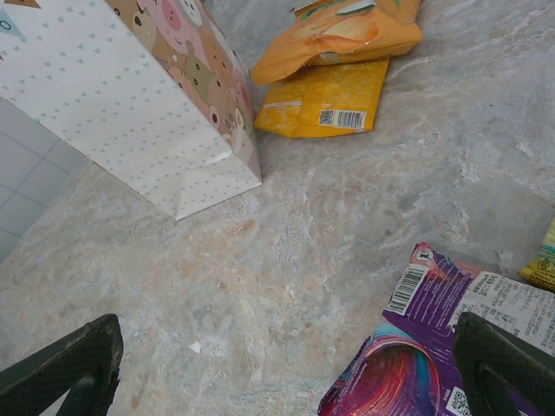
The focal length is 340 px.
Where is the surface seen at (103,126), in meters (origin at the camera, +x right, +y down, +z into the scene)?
(-0.136, -0.063, 0.258)

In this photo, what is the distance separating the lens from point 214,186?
344 millimetres

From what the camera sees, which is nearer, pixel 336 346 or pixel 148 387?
pixel 336 346

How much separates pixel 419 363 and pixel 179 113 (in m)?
0.236

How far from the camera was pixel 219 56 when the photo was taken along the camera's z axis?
0.336m

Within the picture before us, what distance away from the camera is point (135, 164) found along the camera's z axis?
0.301 metres

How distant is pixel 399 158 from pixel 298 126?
0.110 metres

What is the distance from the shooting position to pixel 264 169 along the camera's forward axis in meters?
0.361

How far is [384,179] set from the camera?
0.288 meters

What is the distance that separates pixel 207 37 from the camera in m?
0.322

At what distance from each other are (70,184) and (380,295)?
52.6 cm

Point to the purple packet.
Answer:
[447, 347]

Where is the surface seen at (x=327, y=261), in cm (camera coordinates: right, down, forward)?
(3.8, 4.3, 27.6)

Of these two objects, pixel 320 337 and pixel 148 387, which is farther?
pixel 148 387

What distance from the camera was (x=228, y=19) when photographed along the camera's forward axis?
58.0 cm

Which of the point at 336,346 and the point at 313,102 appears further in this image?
the point at 313,102

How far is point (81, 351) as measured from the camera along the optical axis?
7.7 cm
